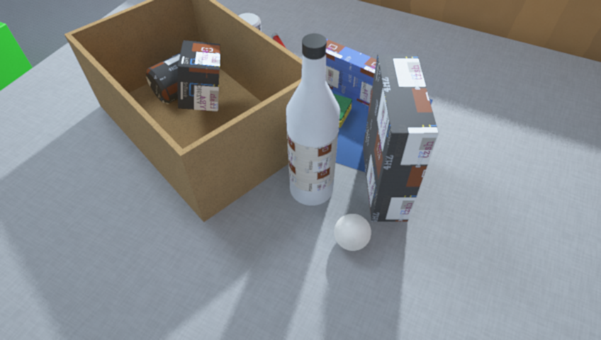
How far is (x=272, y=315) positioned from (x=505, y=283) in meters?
0.35

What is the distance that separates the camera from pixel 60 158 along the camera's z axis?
2.644 feet

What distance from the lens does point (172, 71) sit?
0.84 m

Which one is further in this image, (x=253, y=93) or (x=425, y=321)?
(x=253, y=93)

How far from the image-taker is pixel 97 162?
0.80 metres

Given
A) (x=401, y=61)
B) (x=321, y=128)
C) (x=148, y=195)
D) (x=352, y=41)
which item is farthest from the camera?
(x=352, y=41)

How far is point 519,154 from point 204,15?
66.8 cm

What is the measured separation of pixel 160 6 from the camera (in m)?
0.84

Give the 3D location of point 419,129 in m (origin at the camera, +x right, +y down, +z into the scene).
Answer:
(0.152, -0.051, 0.550)

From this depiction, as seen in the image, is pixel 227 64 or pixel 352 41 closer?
pixel 227 64

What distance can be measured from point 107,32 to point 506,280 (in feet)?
2.64

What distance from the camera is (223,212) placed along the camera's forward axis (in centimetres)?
72.7

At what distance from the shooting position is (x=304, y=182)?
27.06 inches

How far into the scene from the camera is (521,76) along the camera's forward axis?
3.085 ft

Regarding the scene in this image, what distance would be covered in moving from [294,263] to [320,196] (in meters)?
0.12

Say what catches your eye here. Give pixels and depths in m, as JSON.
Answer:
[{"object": "box", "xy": [198, 76], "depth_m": 0.722}, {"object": "bottle", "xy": [312, 128], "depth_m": 0.589}, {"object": "ball", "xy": [352, 231], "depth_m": 0.641}]

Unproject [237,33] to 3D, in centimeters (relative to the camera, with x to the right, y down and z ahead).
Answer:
(-11.9, -25.7, 81.3)

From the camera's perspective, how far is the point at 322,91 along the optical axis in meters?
0.57
